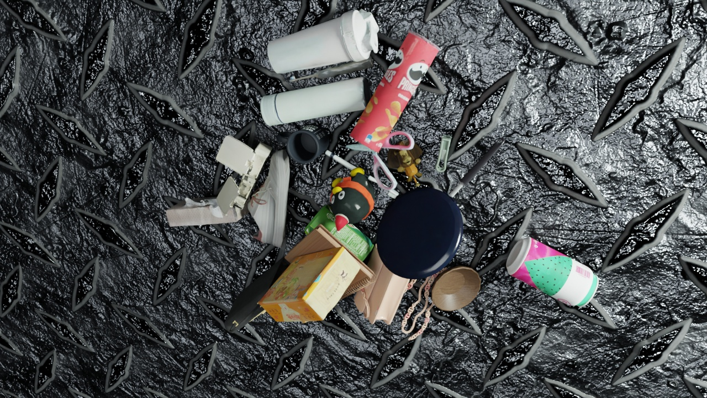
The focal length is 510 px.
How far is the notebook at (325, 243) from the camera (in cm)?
114.4
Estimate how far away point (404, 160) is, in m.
1.026
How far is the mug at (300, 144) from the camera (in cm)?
109.2
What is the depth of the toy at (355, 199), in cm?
108.7
